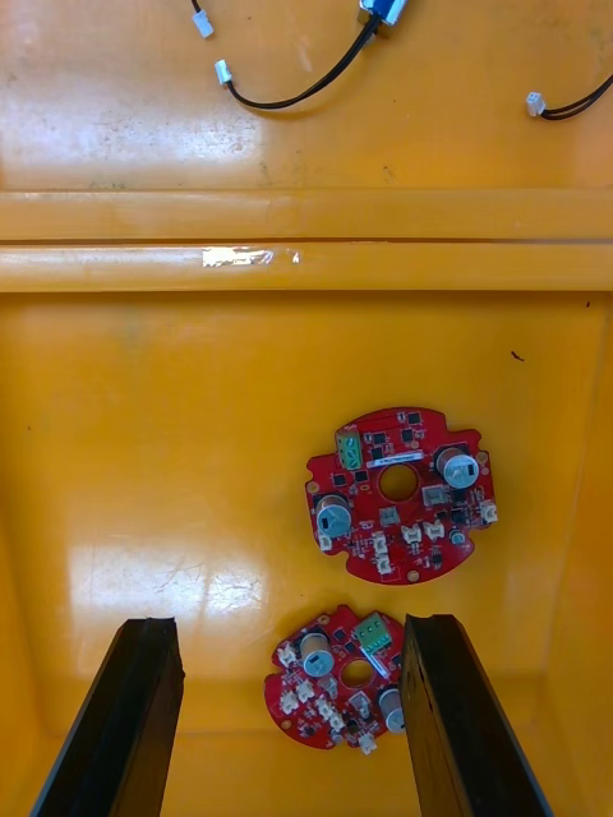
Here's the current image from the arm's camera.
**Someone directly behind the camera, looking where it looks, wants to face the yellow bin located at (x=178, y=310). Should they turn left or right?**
left

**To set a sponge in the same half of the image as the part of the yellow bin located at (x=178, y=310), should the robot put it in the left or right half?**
left

